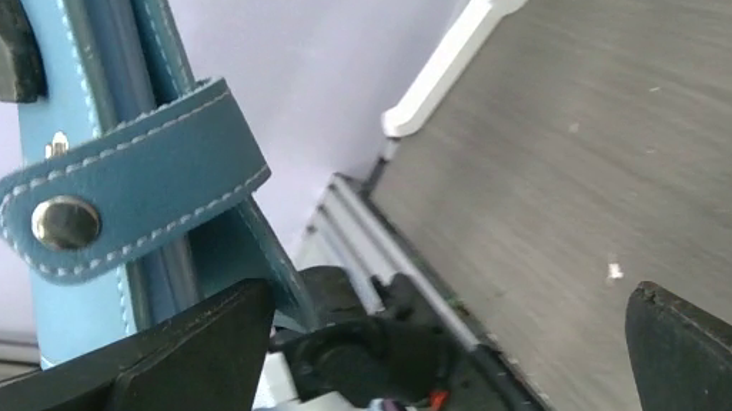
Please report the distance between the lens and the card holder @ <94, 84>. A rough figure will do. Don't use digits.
Eleven centimetres.

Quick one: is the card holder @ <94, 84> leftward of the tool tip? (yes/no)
Yes.

